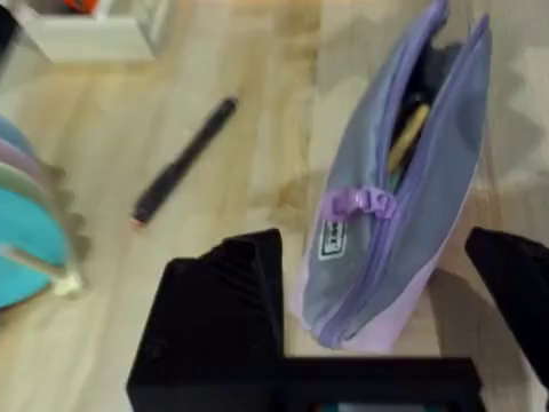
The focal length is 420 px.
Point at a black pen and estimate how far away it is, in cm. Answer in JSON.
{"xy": [154, 195], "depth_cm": 32.3}
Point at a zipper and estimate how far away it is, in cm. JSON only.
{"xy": [333, 337], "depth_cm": 23.8}
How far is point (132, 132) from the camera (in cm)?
36.2
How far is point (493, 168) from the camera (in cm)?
30.7
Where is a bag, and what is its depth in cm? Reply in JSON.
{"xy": [383, 227], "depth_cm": 20.1}
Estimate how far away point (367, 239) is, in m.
0.201
